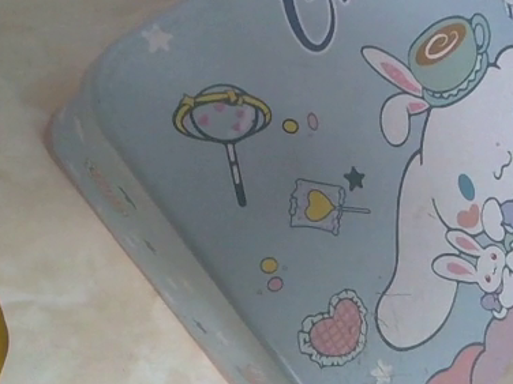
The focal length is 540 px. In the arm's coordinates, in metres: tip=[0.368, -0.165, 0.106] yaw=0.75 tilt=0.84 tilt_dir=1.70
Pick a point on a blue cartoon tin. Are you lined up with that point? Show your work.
Blue cartoon tin: pixel (354, 155)
Where the gripper would land if lowered vertically: (219, 309)
Gap right in the image ≈ 0.033 m
Gap up in the image ≈ 0.034 m
Image right, in the arm's axes = (cos(yaw), sin(yaw)) = (cos(0.75), sin(0.75)) = (0.732, 0.682)
Image up, in the arm's axes = (-sin(yaw), cos(yaw)) = (-0.682, 0.732)
Move = gap right × image right + gap up × image up = 0.033 × (0.732, 0.682) + 0.034 × (-0.682, 0.732) = (0.001, 0.047) m
New position = tip + move = (0.368, -0.165) + (0.001, 0.047) = (0.369, -0.118) m
Distance to move = √(0.001² + 0.047²) = 0.047 m
Lined up (within 0.02 m)? 0.047 ≥ 0.02, so no
